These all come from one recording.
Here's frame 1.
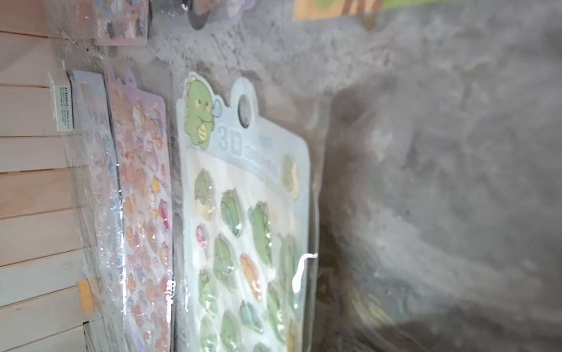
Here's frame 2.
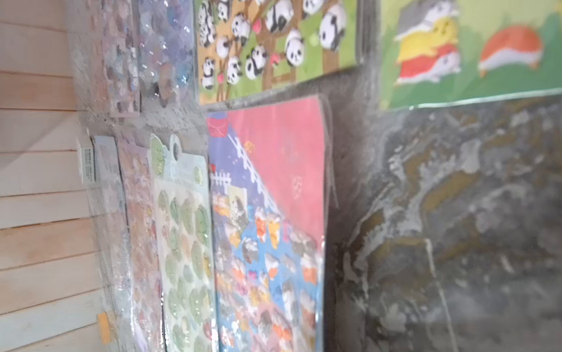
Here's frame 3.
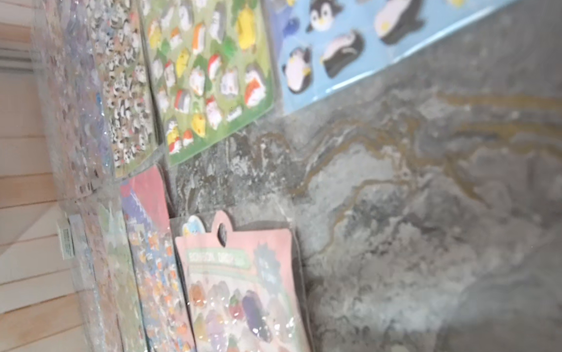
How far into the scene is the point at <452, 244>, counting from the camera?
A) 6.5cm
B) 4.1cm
A)
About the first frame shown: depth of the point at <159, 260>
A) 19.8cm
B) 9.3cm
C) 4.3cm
A)
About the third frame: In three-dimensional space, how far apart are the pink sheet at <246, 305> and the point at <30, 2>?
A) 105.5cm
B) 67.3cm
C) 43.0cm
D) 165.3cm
B)
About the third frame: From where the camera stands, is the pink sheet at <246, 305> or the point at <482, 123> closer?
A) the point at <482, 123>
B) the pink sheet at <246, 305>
A)
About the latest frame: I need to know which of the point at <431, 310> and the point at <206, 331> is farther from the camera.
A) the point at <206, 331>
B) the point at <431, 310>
A)
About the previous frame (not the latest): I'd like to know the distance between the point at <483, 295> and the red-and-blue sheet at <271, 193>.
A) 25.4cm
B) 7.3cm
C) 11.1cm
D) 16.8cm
B)
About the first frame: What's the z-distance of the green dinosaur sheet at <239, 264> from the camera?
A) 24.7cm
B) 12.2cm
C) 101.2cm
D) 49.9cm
B)
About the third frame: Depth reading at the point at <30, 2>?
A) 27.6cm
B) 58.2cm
B)
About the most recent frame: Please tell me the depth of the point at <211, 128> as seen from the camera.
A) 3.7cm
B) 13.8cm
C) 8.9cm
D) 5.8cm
B)
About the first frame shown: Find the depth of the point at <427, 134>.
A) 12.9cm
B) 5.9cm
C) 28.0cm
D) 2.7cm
B)
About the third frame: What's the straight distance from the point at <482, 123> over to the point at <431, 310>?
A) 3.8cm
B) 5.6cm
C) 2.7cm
A)
